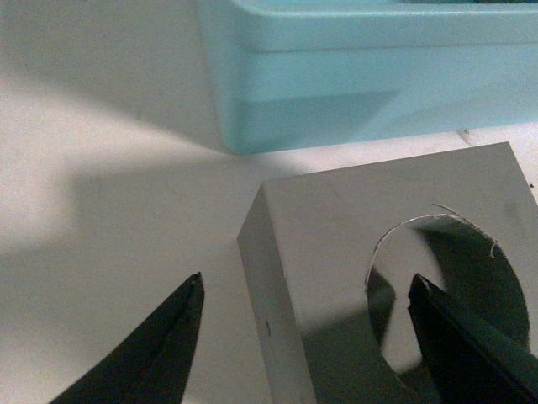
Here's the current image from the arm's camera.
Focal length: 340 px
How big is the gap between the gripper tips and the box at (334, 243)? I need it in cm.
Around 1.9 cm.
